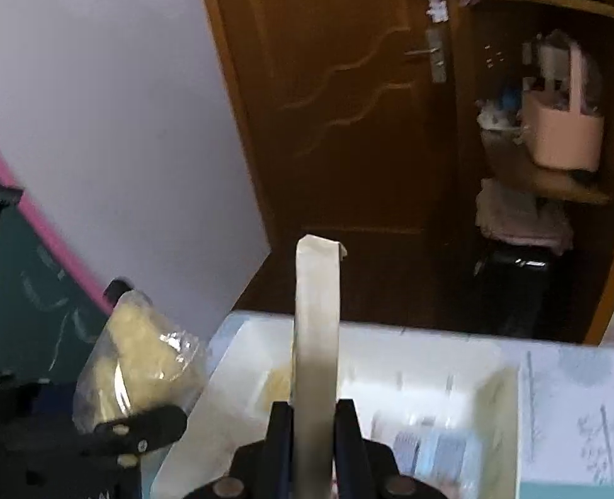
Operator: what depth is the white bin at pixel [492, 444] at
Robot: Approximately 12.5 in
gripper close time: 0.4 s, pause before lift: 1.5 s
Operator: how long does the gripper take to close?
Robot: 0.4 s
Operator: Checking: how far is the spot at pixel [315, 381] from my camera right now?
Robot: Approximately 4.3 in
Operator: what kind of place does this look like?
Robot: it looks like an indoor room with a brown door and some shelves.
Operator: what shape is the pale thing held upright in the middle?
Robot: it's a long, narrow, straight strip.
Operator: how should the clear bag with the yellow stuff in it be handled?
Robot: grip it gently, don't squash it
